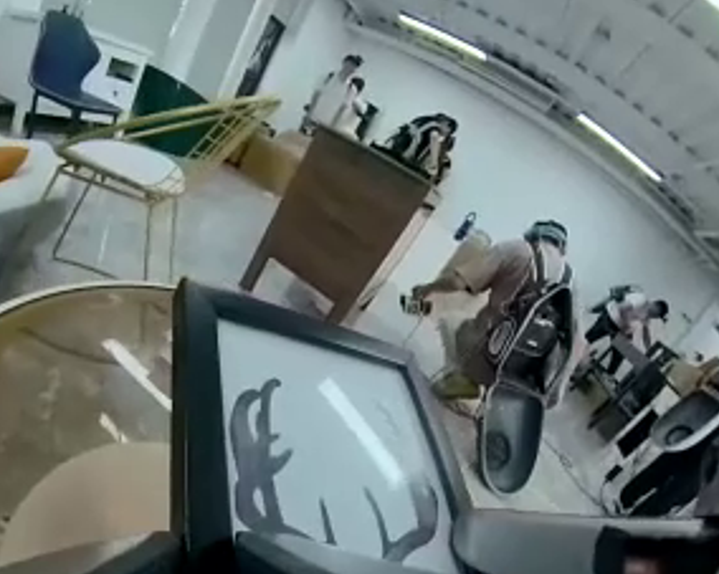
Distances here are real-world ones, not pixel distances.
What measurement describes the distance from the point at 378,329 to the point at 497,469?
90.8cm

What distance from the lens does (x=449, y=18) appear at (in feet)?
14.234

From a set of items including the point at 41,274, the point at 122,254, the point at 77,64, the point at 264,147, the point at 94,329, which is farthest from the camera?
the point at 264,147

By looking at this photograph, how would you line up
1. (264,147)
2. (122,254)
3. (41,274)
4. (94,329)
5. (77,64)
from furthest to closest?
(264,147), (77,64), (122,254), (41,274), (94,329)

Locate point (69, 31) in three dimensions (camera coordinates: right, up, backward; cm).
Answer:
(-134.1, 143.4, -144.1)

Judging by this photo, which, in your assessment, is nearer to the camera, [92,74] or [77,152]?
[77,152]

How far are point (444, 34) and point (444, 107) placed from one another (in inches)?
38.60

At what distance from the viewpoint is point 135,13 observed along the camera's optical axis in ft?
8.678

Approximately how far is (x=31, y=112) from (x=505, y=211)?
519.3cm

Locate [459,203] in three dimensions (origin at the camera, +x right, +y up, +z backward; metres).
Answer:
(1.343, 1.101, -5.398)

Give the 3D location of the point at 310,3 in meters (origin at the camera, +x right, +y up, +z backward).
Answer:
(-0.354, 3.651, -4.521)

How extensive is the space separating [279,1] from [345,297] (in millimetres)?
4547

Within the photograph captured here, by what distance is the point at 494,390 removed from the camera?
1.664 m

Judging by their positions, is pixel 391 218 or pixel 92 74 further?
pixel 92 74

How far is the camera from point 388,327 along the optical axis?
2.267 m

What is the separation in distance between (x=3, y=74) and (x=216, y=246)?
2021 millimetres

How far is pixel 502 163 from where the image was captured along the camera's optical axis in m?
5.206

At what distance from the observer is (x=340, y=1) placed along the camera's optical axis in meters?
4.913

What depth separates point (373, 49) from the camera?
5374mm

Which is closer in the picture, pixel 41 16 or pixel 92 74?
pixel 41 16

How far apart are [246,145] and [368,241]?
3.077 m

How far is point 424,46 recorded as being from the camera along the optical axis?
5.106 meters

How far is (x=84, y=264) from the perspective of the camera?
108.5 centimetres
